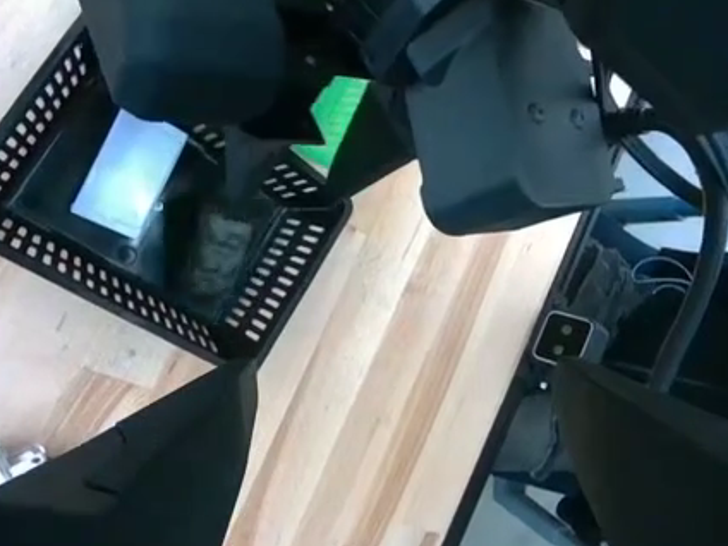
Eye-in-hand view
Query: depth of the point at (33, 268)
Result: 23.2 centimeters
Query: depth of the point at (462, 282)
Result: 42.9 centimeters
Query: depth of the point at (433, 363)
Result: 42.5 centimeters
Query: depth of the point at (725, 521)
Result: 6.5 centimeters
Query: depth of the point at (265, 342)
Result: 29.2 centimeters
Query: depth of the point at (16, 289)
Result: 27.7 centimeters
